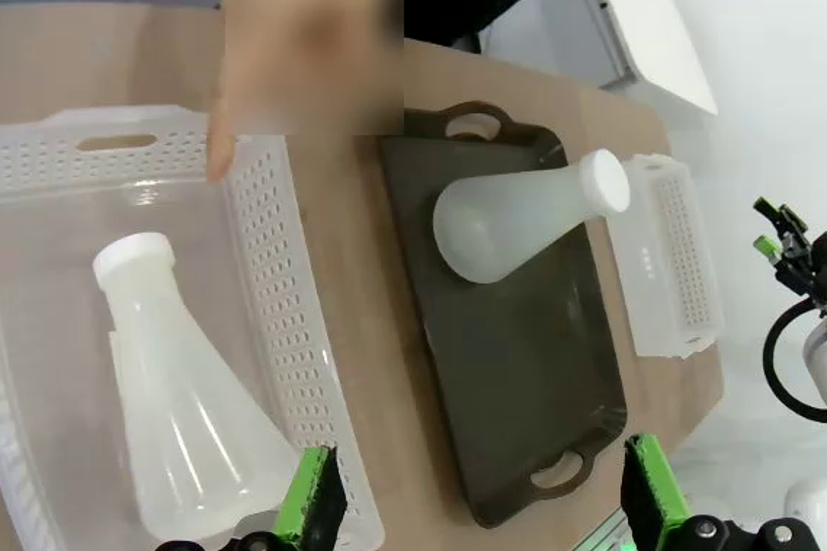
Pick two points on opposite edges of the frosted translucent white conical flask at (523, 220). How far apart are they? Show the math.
True size ≈ 16.9 cm
Opposite edges: (436, 239), (628, 198)
Size in the image = √((628 − 436)² + (239 − 198)²) = 196 px
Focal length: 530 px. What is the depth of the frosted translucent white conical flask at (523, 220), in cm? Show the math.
Depth = focal length × true size ÷ size in the image = 530 × 16.9 ÷ 196 = 45.7 cm
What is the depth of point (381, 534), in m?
0.31
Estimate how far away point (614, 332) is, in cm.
68.7
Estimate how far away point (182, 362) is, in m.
0.26
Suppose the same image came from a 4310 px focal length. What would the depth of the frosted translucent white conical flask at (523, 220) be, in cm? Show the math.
Depth = focal length × true size ÷ size in the image = 4310 × 16.9 ÷ 196 = 371.6 cm
